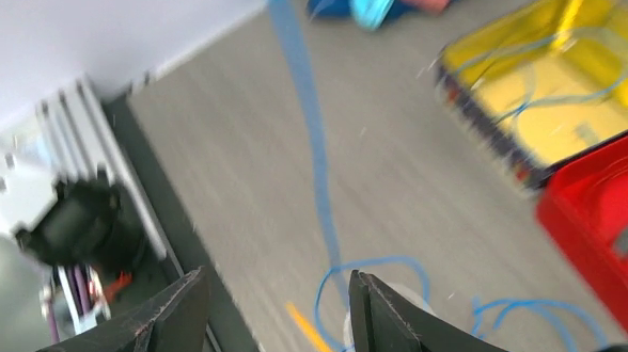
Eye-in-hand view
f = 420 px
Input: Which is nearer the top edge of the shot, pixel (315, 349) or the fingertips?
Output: The fingertips.
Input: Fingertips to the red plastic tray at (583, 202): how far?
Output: 35.7 cm.
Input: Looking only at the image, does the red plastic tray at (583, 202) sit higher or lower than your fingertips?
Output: Higher.
